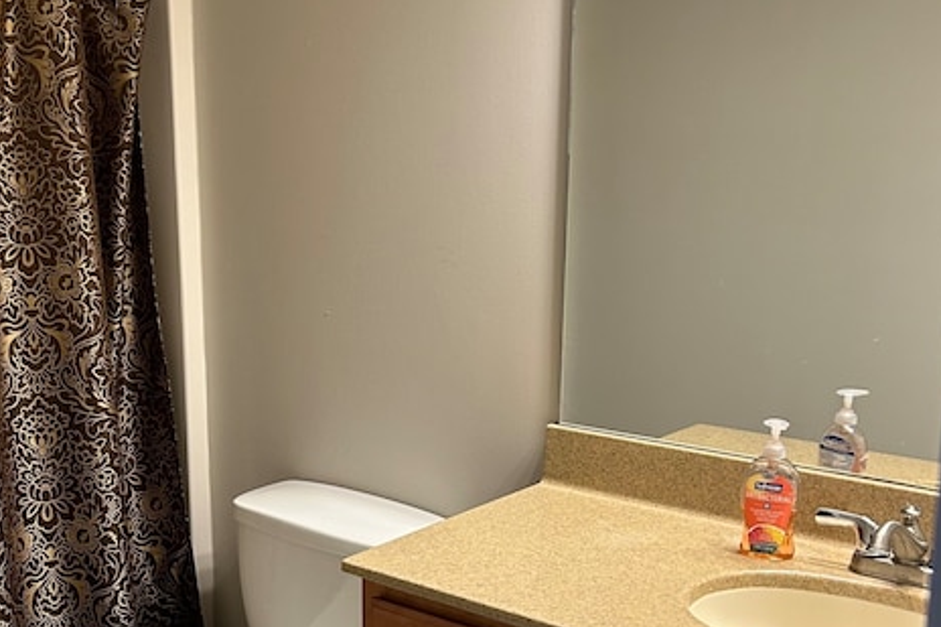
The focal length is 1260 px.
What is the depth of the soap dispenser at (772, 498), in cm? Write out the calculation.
Edge pixels: (774, 418), (765, 558)
Physical size ≈ 20.3 cm
Size in pixels = √((774 − 765)² + (558 − 418)²) = 140 px
Distance from the camera = focal length × physical size / size in pixels = 1260 × 20.3 / 140 = 182.7 cm
